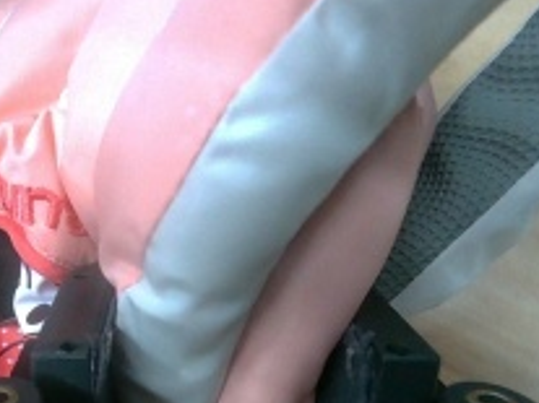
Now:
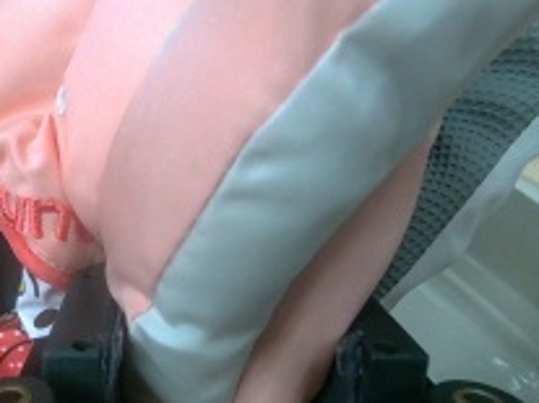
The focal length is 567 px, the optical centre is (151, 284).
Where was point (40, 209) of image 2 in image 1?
moved
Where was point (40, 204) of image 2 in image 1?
moved
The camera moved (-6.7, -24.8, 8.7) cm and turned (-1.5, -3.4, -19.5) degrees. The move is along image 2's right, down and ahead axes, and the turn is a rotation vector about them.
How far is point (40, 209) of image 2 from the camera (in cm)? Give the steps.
Match in image 1: it moved, so can't triangulate
Depth by eye ≈ 9.4 cm
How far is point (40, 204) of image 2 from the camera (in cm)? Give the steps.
Match in image 1: it moved, so can't triangulate
Depth by eye ≈ 9.3 cm
